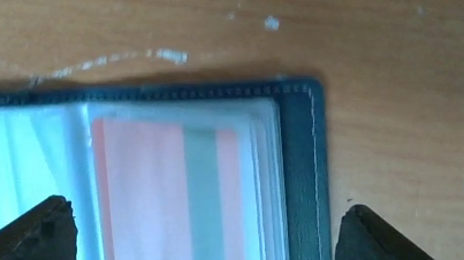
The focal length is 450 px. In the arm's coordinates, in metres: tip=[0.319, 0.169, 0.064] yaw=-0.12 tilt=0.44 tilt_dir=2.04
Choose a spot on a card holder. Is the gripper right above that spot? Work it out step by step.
Card holder: pixel (196, 183)
Spot straight below the gripper: (247, 157)
Error right in the image ≈ -0.015 m
Error up in the image ≈ -0.008 m
Image right, in the arm's axes = (cos(yaw), sin(yaw)) = (cos(-0.12), sin(-0.12)) = (0.993, -0.120)
Image up, in the arm's axes = (-sin(yaw), cos(yaw)) = (0.120, 0.993)
Move = error right × image right + error up × image up = -0.015 × (0.993, -0.120) + (-0.008) × (0.120, 0.993) = (-0.016, -0.006) m
Goal = tip + move = (0.319, 0.169) + (-0.016, -0.006) = (0.303, 0.163) m
Length of the move = √((-0.016)² + (-0.006)²) = 0.017 m
Lined up (within 0.02 m)? 0.017 < 0.02, so yes
